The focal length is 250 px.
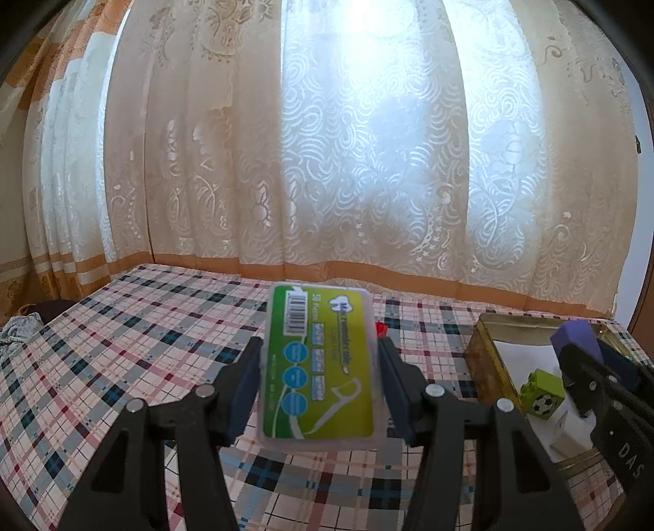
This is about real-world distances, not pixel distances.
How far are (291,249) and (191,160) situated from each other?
0.771 ft

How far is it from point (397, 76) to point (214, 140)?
29.6cm

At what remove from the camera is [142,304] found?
314mm

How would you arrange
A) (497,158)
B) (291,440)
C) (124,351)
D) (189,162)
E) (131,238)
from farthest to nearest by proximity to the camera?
(131,238) → (189,162) → (497,158) → (124,351) → (291,440)

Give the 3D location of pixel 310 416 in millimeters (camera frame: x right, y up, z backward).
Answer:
(-4, -52, -84)

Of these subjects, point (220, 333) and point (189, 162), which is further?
point (189, 162)

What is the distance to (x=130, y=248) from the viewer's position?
1.448ft

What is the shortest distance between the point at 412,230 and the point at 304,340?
28.9 centimetres

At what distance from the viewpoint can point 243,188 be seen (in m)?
0.348

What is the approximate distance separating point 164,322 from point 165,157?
0.975ft

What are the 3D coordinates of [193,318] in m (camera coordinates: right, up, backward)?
(-0.166, -0.052, -0.297)

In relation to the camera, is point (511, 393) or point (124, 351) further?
point (124, 351)

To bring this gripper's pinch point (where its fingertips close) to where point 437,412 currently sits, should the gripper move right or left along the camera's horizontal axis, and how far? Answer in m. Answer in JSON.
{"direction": "right", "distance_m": 0.037}

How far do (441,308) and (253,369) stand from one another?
0.327 metres

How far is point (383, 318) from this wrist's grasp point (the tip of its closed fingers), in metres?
0.208

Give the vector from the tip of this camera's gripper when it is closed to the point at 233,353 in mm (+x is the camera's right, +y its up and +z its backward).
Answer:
(-91, -43, -115)

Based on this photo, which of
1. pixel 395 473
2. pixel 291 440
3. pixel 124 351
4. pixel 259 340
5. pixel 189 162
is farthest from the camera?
pixel 189 162

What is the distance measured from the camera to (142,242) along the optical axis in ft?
1.450

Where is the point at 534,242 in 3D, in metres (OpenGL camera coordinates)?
(0.336, 0.058, -0.282)

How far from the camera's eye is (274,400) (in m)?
0.087

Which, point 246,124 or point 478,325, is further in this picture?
point 246,124

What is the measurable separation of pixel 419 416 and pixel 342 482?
110 mm

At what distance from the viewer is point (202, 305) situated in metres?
0.328

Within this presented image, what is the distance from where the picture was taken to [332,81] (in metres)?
0.274

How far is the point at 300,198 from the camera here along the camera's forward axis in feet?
1.124

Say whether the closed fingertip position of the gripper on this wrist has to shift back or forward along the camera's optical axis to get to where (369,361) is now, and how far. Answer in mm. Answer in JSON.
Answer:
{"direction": "back", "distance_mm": 29}

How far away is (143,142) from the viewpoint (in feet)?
1.120
